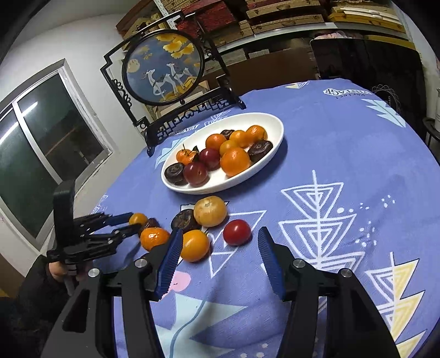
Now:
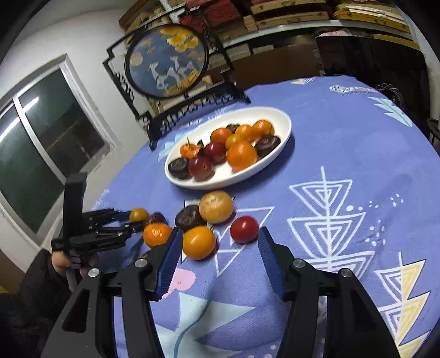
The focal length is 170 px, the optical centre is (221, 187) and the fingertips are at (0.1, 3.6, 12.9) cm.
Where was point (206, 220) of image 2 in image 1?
[201, 224]
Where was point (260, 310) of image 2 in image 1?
[251, 310]
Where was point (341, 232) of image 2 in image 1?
[331, 233]
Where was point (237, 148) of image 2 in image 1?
[230, 153]
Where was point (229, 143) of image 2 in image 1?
[223, 149]
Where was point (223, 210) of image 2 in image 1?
[216, 214]
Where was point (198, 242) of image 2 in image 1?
[193, 245]
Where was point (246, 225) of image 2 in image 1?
[238, 228]
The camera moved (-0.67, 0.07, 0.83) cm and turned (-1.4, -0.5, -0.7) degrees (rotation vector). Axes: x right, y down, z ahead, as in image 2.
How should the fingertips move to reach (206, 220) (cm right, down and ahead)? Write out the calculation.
Match in image 1: (201, 224)
Lens distortion: small
With the camera's turn undone = (201, 224) rotated by (1.4, 0.5, 0.7) degrees = (202, 219)
Disparity in x = 202 − 206 = -4 px, too small to triangulate
Depth by eye ≈ 20.7 cm
Right of the camera = (x − centre x) × depth ÷ focal length = (206 − 221) × 20.7 ÷ 170 = -1.8 cm
Down from the camera = (y − centre y) × depth ÷ focal length = (220 − 187) × 20.7 ÷ 170 = 4.0 cm
From the fingertips = (right, down, depth) − fingertips = (-1.8, 4.0, 20.7) − (0.1, 3.6, 12.9) = (-1.9, 0.4, 7.8) cm
Between the fingers? no
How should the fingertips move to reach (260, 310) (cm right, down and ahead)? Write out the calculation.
Match in image 1: (251, 310)
Lens distortion: too large to triangulate
Depth by eye ≈ 11.6 cm
Right of the camera ≈ 3.4 cm
Down from the camera ≈ 10.7 cm
From the fingertips = (right, down, depth) − fingertips = (3.4, 10.7, 11.6) − (0.1, 3.6, 12.9) = (3.3, 7.1, -1.3) cm
Between the fingers? no
